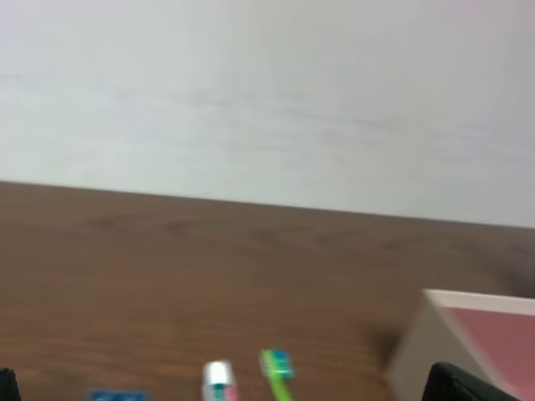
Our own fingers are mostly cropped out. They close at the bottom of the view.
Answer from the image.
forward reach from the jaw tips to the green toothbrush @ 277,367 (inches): 7.6
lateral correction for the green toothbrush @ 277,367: right
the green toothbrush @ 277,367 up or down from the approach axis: down
